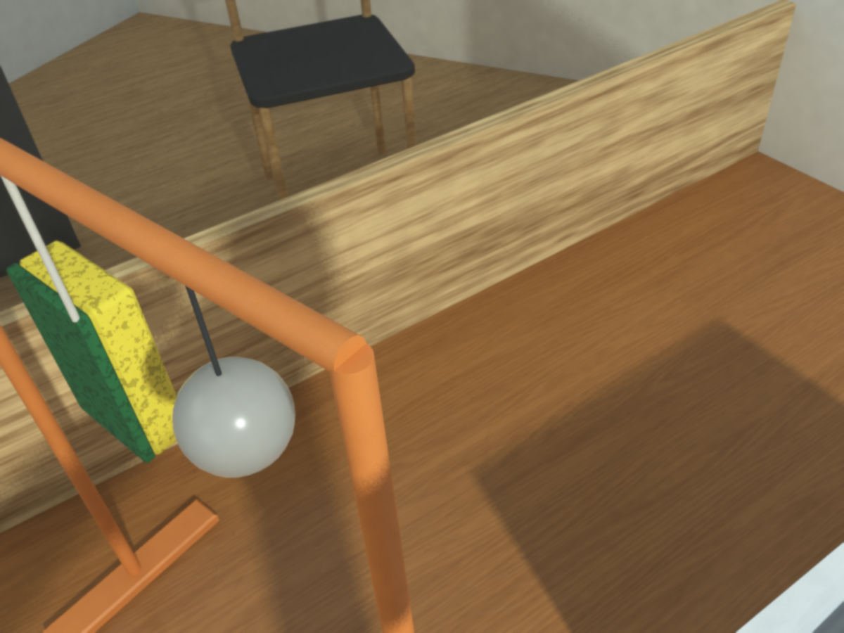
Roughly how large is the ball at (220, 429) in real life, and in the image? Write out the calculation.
Physical span: about 4.1 cm
Endpoints: (190, 460), (277, 373)
Span in pixels = sqrt((277 - 190)^2 + (460 - 373)^2) = 123 px
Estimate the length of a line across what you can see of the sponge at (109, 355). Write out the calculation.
Physical span: about 11.9 cm
Endpoints: (49, 244), (162, 451)
Span in pixels = sqrt((162 - 49)^2 + (451 - 244)^2) = 236 px
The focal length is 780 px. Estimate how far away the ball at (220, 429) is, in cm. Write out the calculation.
Distance = focal length * physical span / span in pixels = 780 * 4.1 / 123 = 26.0 cm
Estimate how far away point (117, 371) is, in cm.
36.9
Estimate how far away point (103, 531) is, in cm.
62.3
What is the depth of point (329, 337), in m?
0.195
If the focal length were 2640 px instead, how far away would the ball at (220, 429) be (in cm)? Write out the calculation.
Distance = focal length * physical span / span in pixels = 2640 * 4.1 / 123 = 88.0 cm
